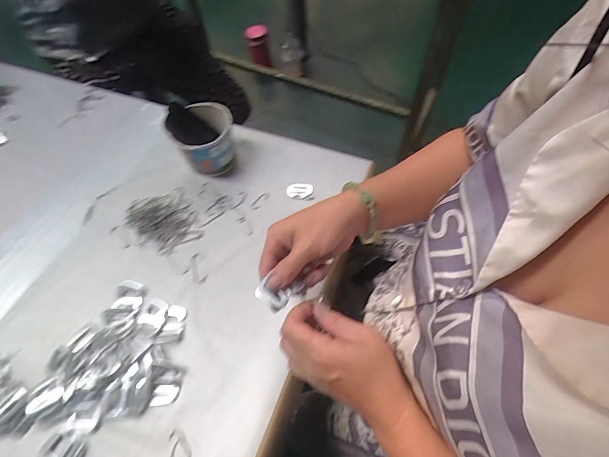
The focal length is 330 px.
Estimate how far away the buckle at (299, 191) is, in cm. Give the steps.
Endpoints: (286, 191), (313, 191)
Physical size ~ 4.2 cm
Size in pixels = 313 - 286 = 27 px
Distance from the camera = focal length * physical size / size in pixels = 330 * 4.2 / 27 = 51.3 cm
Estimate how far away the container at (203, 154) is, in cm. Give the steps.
Endpoints: (200, 102), (201, 174)
Physical size ~ 11.2 cm
Size in pixels = sqrt((201 - 200)**2 + (174 - 102)**2) = 72 px
Distance from the camera = focal length * physical size / size in pixels = 330 * 11.2 / 72 = 51.3 cm
